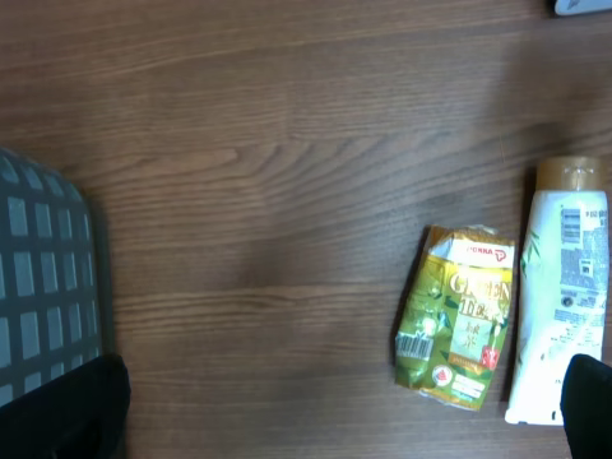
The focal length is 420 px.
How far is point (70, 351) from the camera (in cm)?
28.0
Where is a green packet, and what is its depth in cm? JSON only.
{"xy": [451, 333], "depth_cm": 31.1}
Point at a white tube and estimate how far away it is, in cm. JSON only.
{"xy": [564, 259], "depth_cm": 30.5}
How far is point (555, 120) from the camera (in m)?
0.352
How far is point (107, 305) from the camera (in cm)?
36.4
